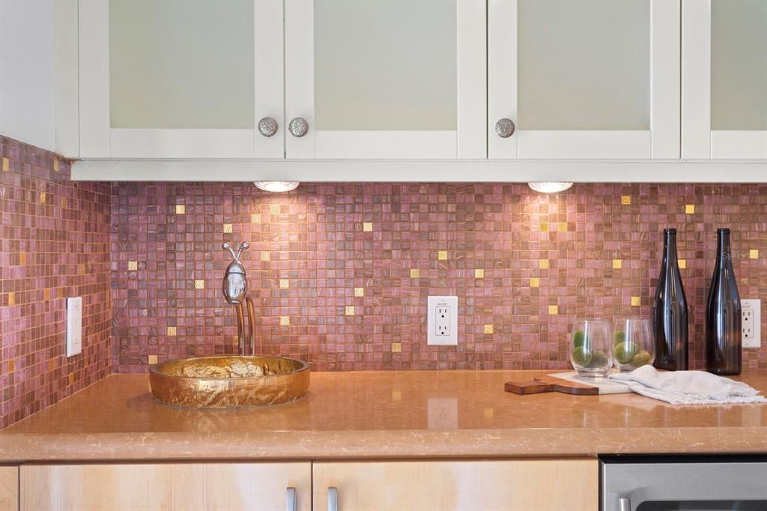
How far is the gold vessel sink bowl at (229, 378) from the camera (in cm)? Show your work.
Edge pixels: (148, 384), (310, 377)
Real span ≈ 31.5 cm
Apparent span = √((310 - 148)² + (384 - 377)²) = 162 px
Focal length ≈ 680 px
Depth = focal length · real span / apparent span = 680 · 31.5 / 162 = 132.2 cm
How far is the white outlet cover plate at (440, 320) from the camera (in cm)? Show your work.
Edge pixels: (442, 295), (442, 345)
Real span ≈ 12.8 cm
Apparent span = 345 - 295 = 50 px
Depth = focal length · real span / apparent span = 680 · 12.8 / 50 = 174.1 cm
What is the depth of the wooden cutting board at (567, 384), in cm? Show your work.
Edge pixels: (503, 386), (628, 387)
Real span ≈ 27.3 cm
Apparent span = √((628 - 503)² + (387 - 386)²) = 125 px
Depth = focal length · real span / apparent span = 680 · 27.3 / 125 = 148.5 cm
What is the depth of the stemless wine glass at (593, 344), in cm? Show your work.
Edge pixels: (590, 319), (590, 377)
Real span ≈ 13.1 cm
Apparent span = 377 - 319 = 58 px
Depth = focal length · real span / apparent span = 680 · 13.1 / 58 = 153.6 cm
